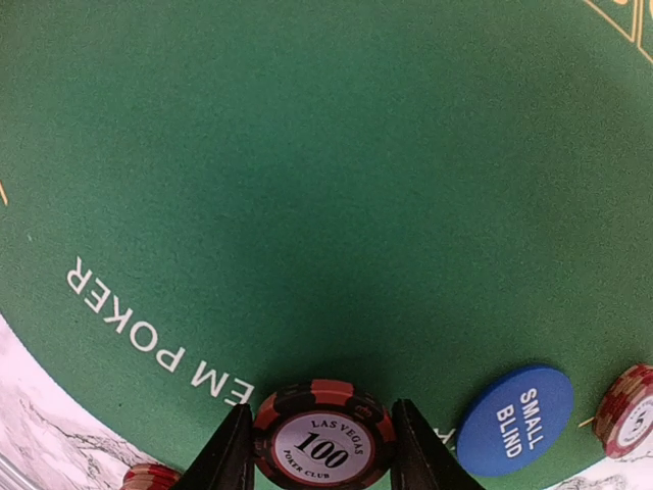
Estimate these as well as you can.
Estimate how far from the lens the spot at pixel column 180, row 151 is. ~8.8 centimetres
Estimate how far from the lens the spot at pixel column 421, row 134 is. ~8.8 centimetres
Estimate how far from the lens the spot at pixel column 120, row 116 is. ~8.6 centimetres
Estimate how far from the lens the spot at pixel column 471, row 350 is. ~9.8 centimetres
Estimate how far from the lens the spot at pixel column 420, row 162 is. ~8.9 centimetres
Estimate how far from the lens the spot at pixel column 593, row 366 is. ~10.0 centimetres
